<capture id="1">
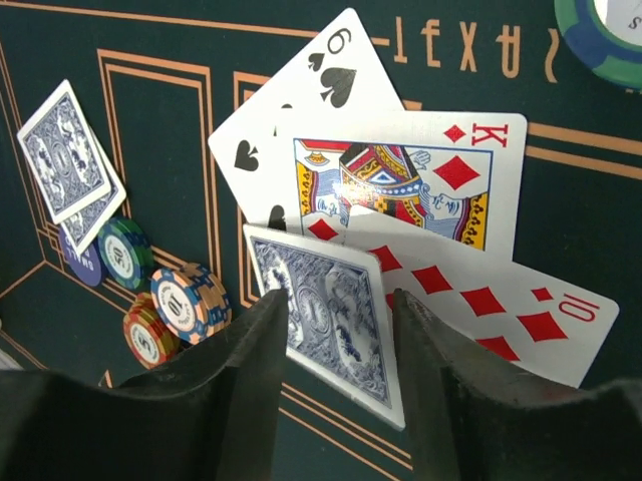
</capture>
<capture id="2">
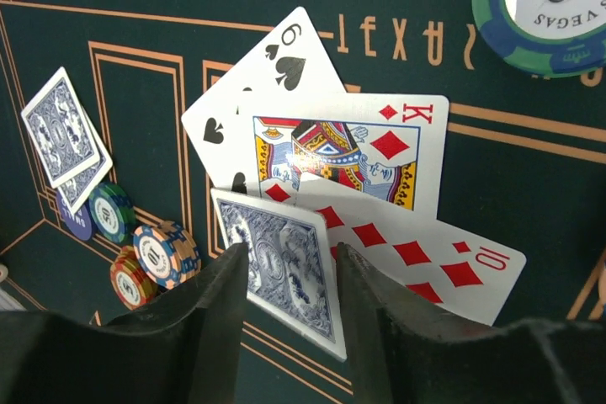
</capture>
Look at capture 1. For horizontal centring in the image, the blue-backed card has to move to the right.
